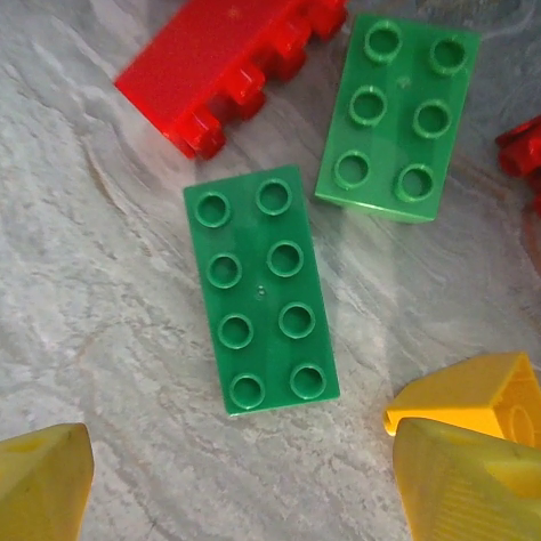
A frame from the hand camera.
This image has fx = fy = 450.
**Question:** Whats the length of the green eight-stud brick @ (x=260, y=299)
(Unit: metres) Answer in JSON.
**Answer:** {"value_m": 0.062}

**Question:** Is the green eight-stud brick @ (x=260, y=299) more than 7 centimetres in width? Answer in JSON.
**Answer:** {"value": false}

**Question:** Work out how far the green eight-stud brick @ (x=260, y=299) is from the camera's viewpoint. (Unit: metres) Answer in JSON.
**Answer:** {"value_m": 0.118}

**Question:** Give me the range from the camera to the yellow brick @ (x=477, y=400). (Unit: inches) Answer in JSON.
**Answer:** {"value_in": 4.3}

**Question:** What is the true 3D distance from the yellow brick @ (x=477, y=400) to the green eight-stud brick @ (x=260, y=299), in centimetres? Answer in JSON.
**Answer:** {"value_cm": 5.9}

